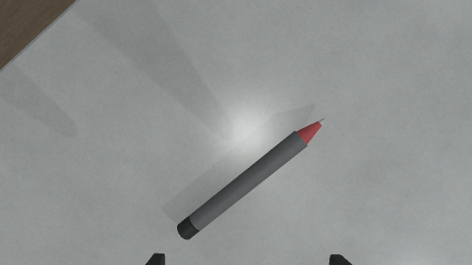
Query: What lateral and vertical jog brings the TCP onto the line toward the pen? Answer in a sentence.
Result: Pointing the fingers straight at the pen calls for a shift of 0.2 cm right and 2.4 cm up.
Query: How far are you from point 120,38? Measure from the fingertips. Answer in a sentence.
Result: Point 120,38 lies roughly 11.8 cm from the fingertips.
Query: Which way is point 401,254 from the fingertips, left or right, and how far? Answer in a sentence.
Result: The left-right offset of point 401,254 with respect to the end effector is 8.9 cm right.
Query: Give me the fingertip distance to point 390,103. Answer in a sentence.
Result: The distance from the fingertips to point 390,103 is 10.4 cm.
Query: how far do the fingers have to go forward to get to point 401,254
Answer in a sentence.
Result: The approach-axis offset between the TCP and point 401,254 is 4.0 cm.
